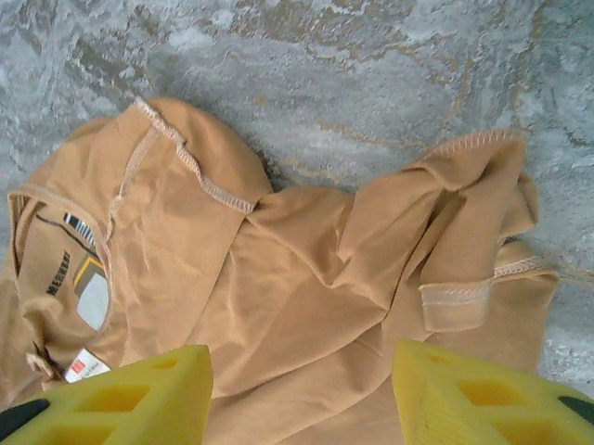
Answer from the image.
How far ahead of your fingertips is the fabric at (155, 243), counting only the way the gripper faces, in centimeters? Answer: 15.7 cm or so.
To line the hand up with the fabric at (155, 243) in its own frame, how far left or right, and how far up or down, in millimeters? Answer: Shift 102 mm left and 50 mm down.
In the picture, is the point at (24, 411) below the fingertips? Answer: Yes.
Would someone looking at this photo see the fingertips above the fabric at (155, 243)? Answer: No.
